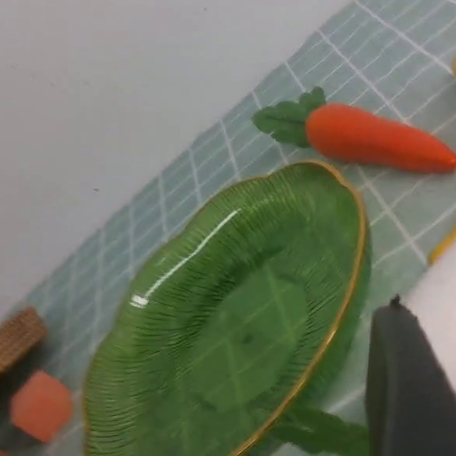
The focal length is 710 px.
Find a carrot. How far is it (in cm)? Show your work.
Location: (355, 137)
Edge pixels: (350, 160), (365, 110)
Apparent size = sqrt((365 - 350)^2 + (160 - 110)^2) = 52 px
Actual size: about 3.6 cm
Distance from the camera = focal length * actual size / apparent size = 710 * 3.6 / 52 = 49.2 cm
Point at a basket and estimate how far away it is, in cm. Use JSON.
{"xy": [1, 349], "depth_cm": 60.9}
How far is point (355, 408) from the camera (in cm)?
35.4
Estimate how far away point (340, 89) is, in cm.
60.2
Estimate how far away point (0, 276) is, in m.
0.84
